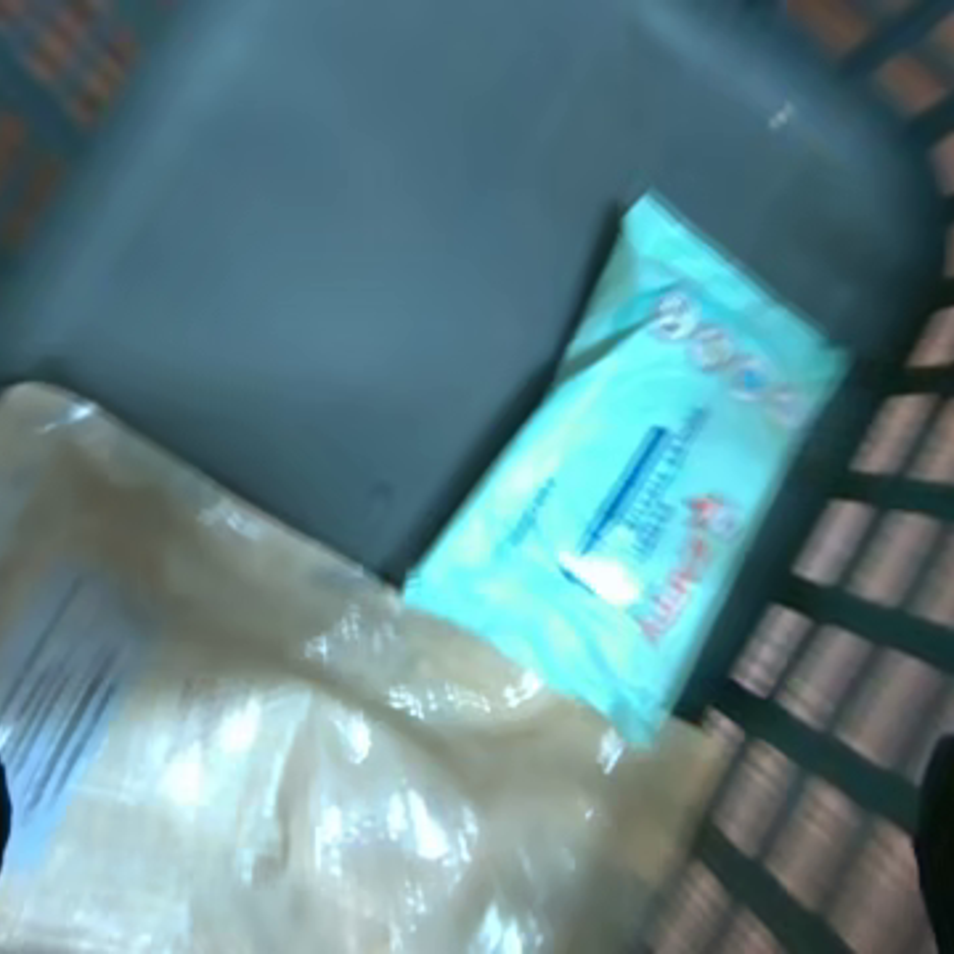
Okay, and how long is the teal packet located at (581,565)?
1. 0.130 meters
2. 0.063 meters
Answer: 1
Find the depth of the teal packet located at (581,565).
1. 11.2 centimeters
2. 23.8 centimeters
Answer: 2
